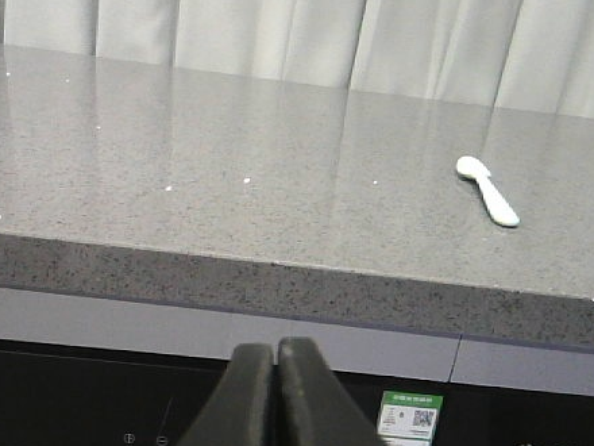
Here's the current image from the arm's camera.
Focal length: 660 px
Operator: what is distance of the spoon near (488, 189) to the camera
I need it in millimeters. Number only.
Robot: 621
Operator: Please report the distance between the lens and pixel (446, 225). I need it in millimeters. Number only.
Robot: 549
Operator: depth check: pixel (569, 93) beyond pixel (232, 211)? True or false?
Robot: true
